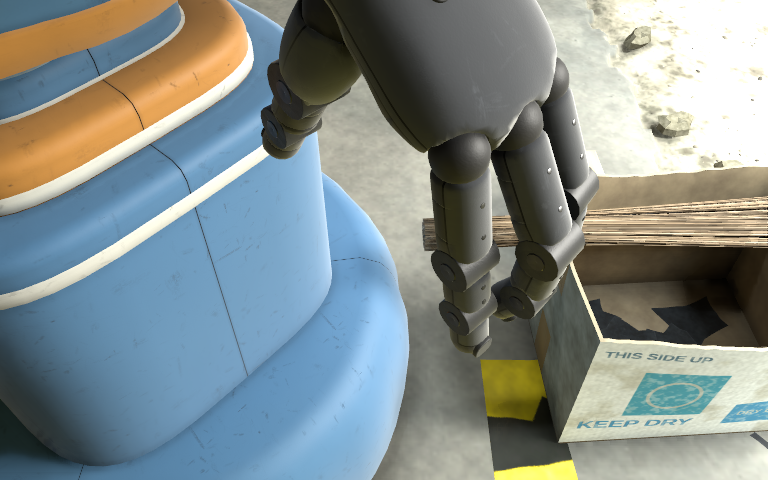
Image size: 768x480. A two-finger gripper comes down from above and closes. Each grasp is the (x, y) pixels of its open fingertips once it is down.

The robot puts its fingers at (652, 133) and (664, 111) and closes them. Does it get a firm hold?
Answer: No

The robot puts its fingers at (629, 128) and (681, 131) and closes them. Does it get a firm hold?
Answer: No

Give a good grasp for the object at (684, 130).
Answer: [[649, 122], [700, 125]]

